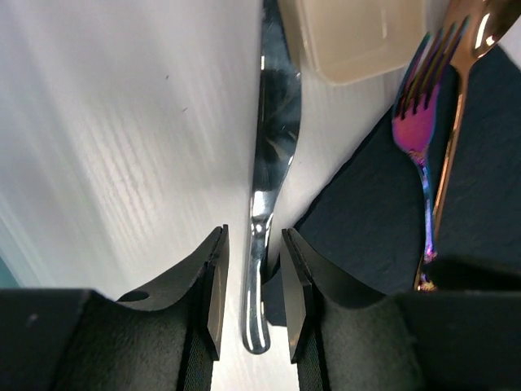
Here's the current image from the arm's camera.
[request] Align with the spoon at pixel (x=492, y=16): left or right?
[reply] Right
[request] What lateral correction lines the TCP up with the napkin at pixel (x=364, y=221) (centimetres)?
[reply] 6.6 cm right
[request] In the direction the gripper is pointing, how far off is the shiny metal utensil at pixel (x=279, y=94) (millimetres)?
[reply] 56 mm
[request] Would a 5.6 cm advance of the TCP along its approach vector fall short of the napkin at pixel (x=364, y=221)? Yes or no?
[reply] No
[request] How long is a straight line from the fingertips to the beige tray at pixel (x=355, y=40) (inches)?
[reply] 4.1 in
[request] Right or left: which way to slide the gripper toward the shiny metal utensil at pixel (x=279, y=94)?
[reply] Right
